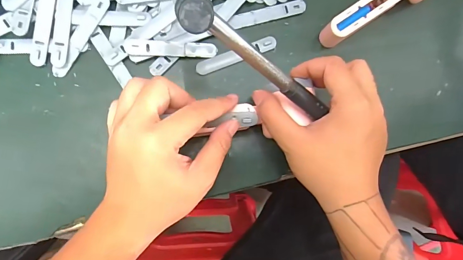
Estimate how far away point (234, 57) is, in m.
0.34
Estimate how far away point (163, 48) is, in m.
0.33
